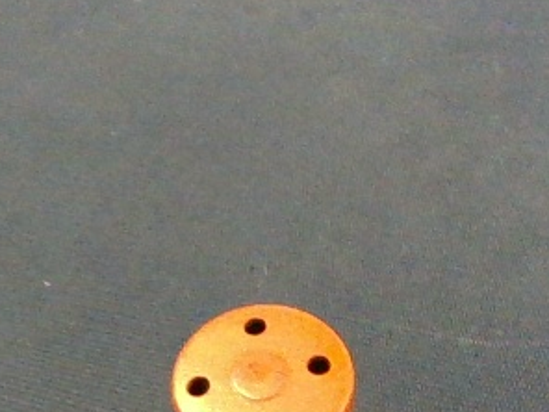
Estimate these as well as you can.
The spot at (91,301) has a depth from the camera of 30 centimetres.
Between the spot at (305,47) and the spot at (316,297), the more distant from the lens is the spot at (305,47).
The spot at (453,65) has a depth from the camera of 42 centimetres.
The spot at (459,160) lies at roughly 36 centimetres from the camera.
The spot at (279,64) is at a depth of 43 centimetres.
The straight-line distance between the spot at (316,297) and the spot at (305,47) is 20 centimetres.
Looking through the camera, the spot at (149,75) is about 43 centimetres away.
